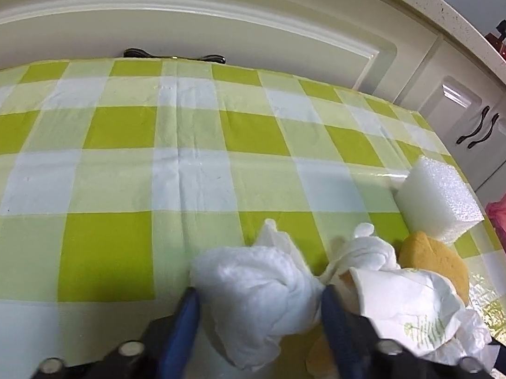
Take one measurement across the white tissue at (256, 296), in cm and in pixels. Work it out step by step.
Real size ~ 4.6 cm
Endpoints: (213, 319), (309, 270)
Size in pixels = sqrt((309 - 213)**2 + (319 - 270)**2) = 108 px
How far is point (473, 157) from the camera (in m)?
0.619
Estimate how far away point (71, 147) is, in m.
0.176
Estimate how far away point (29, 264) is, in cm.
12.4
